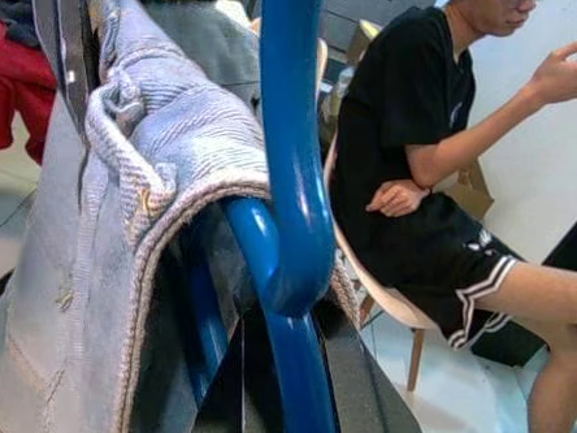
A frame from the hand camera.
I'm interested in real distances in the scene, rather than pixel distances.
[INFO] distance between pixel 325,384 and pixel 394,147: 1016 mm.
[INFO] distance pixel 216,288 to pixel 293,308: 41 mm.
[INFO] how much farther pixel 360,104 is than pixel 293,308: 1023 mm.
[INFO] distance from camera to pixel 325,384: 67 mm.
